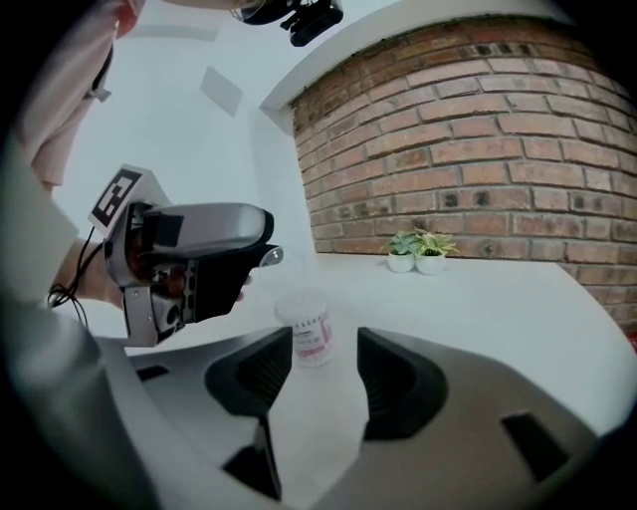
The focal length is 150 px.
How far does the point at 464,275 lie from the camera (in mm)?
240

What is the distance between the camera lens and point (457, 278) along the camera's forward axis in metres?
0.24

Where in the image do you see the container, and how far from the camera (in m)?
[309,325], 0.129 m

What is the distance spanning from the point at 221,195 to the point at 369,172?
50.0cm

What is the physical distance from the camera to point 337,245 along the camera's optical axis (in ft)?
1.88

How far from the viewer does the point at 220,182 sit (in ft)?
1.43

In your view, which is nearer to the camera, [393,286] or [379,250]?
[393,286]

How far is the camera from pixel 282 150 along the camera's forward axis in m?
0.54

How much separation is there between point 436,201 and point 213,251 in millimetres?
447

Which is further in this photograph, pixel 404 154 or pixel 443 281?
pixel 404 154

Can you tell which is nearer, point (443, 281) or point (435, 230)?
point (443, 281)

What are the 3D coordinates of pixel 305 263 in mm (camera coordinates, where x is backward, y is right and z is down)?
(-541, -74, 46)

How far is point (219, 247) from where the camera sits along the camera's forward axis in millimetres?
78

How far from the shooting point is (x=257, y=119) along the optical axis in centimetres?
45.2

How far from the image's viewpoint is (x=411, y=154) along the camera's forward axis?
32.7 cm

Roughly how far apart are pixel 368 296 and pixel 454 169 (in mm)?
366

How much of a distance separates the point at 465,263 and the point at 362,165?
15.50 inches

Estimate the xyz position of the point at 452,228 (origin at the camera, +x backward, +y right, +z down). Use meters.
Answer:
(-0.313, 0.323, -0.057)

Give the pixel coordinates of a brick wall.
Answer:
(478, 150)
